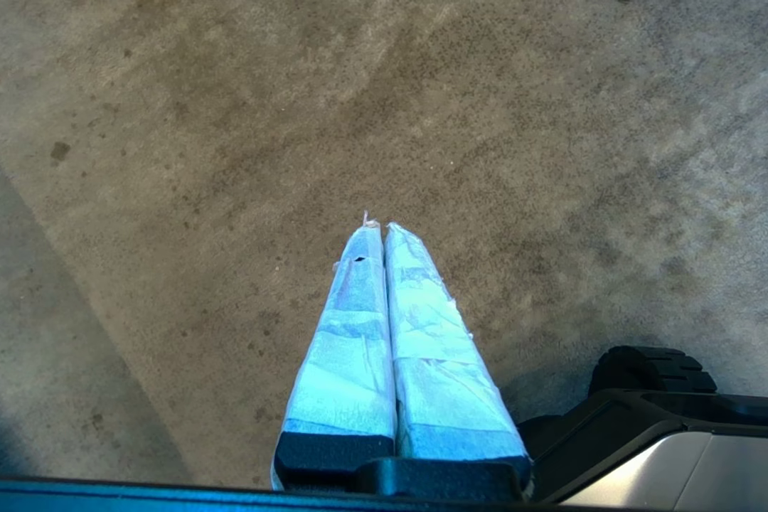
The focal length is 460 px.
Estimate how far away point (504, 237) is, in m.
0.545
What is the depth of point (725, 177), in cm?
53.6
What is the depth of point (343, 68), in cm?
52.7
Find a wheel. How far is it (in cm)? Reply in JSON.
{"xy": [652, 368], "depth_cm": 45.5}
